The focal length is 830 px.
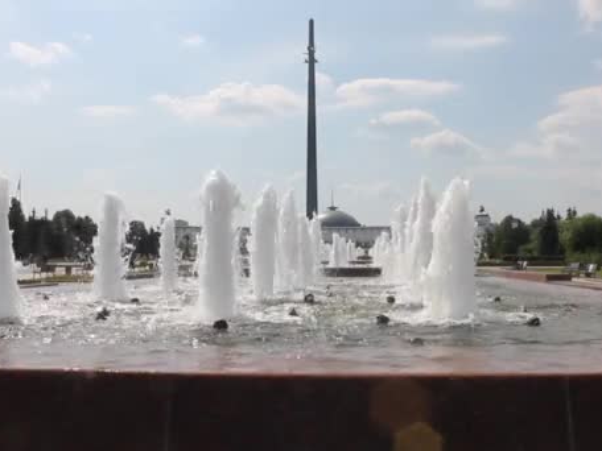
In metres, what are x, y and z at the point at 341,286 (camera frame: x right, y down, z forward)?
(1.06, 1.61, 21.71)

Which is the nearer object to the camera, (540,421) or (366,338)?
(540,421)

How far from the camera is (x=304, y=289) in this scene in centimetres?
2045

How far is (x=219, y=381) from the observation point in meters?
3.83

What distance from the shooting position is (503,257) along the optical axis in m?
69.9

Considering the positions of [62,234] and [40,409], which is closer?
[40,409]

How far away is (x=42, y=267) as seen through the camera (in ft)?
104

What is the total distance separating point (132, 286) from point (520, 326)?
1597cm

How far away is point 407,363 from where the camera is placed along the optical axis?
5.51 metres

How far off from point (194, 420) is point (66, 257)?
241 ft

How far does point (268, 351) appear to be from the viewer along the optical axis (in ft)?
22.0

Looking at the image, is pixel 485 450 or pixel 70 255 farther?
pixel 70 255

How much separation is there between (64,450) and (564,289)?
17.6 metres

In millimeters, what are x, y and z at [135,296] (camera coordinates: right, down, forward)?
(-3673, 1566, 18346)

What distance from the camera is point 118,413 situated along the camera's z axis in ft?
12.7

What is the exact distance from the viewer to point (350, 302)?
1457 cm

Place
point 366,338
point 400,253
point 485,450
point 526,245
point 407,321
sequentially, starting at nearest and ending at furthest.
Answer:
1. point 485,450
2. point 366,338
3. point 407,321
4. point 400,253
5. point 526,245

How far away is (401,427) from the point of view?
3722 millimetres

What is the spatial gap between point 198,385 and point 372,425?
0.82 metres

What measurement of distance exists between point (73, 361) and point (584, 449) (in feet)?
10.2

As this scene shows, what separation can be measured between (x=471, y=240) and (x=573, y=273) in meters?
19.7

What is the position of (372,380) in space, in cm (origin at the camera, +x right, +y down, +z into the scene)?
(33, 71, 378)

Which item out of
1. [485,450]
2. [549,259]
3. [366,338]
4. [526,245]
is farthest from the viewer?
[526,245]
